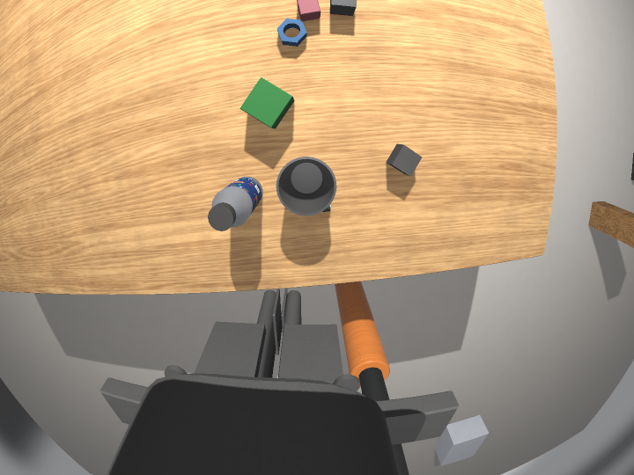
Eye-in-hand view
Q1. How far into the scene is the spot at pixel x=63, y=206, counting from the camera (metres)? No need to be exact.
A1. 0.43

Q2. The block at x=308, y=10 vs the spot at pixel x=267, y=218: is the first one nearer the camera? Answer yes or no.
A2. yes

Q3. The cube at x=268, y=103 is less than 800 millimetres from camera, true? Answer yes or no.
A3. yes

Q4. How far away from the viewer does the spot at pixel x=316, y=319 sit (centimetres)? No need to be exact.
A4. 129

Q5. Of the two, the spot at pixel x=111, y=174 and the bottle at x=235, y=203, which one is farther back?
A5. spot at pixel x=111, y=174

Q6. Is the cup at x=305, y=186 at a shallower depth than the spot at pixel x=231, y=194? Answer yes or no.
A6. no

